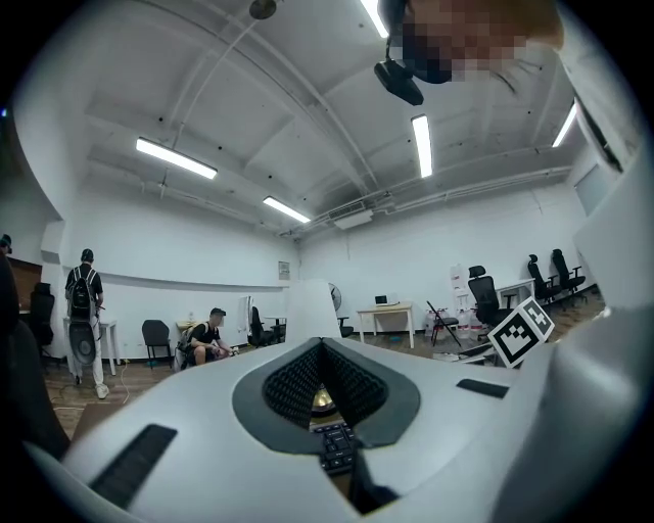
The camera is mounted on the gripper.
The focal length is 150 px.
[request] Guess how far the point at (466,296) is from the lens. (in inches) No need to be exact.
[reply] 99 in
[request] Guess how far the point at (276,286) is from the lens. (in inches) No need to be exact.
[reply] 185 in
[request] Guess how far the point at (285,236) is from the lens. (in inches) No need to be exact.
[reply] 205 in
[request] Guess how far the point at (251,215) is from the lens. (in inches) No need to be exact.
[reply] 145 in
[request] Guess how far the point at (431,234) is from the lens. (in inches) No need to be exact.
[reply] 133 in
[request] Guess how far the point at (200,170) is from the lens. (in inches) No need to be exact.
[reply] 67 in
